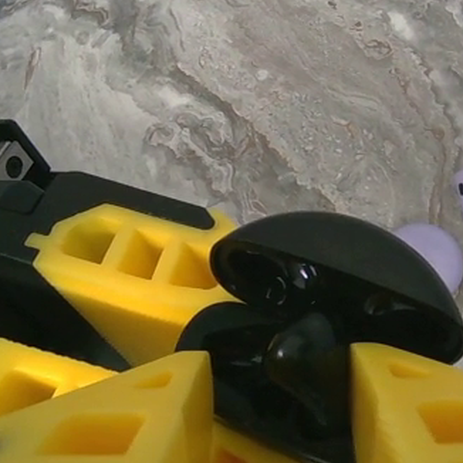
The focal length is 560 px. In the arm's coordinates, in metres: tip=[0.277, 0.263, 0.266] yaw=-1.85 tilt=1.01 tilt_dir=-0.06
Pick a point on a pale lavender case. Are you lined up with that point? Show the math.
Pale lavender case: pixel (436, 247)
Going straight down, the gripper lands at: (279, 372)
Error right in the picture ≈ 0.017 m
Error up in the picture ≈ 0.101 m
Picture right, in the arm's axes = (cos(yaw), sin(yaw)) = (cos(-1.85), sin(-1.85)) = (-0.276, -0.961)
Picture up, in the arm's axes = (-sin(yaw), cos(yaw)) = (0.961, -0.276)
Move = error right × picture right + error up × picture up = 0.017 × (-0.276, -0.961) + 0.101 × (0.961, -0.276) = (0.092, -0.044) m
Target = tip + move = (0.277, 0.263) + (0.092, -0.044) = (0.369, 0.219) m
Length of the move = √(0.092² + (-0.044)²) = 0.102 m
Lined up (within 0.02 m)? 0.102 ≥ 0.02, so no
